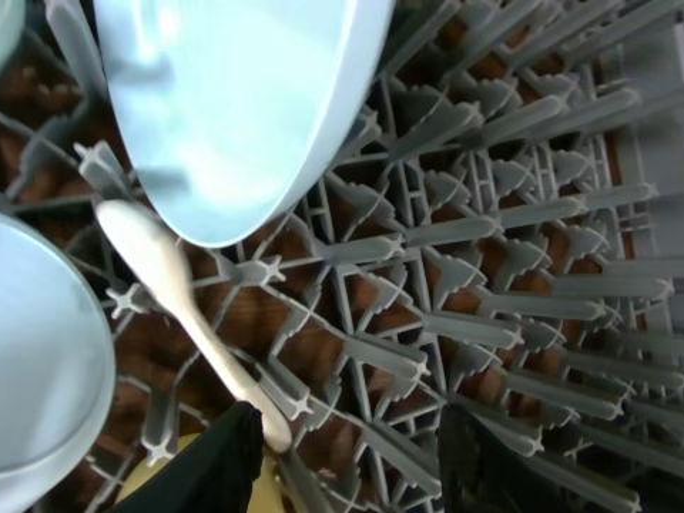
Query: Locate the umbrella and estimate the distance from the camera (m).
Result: Not in frame
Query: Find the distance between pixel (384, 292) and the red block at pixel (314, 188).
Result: Red block not found
Query: Give the pixel coordinates of a rack.
Result: (539, 257)
